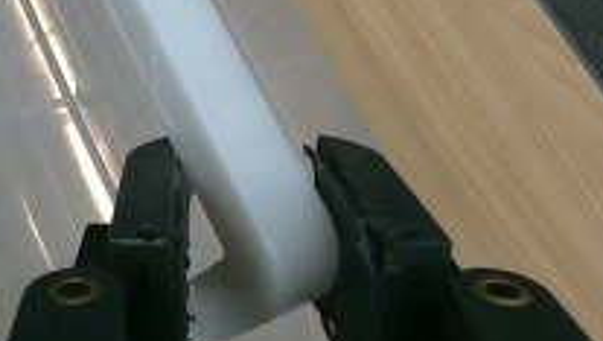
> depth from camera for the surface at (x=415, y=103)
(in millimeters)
414 millimeters
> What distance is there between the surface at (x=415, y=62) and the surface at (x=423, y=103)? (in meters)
0.029 meters
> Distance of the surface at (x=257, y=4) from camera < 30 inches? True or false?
true
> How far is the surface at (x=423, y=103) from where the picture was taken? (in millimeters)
416 millimeters
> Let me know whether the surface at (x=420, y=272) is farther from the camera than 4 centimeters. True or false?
true
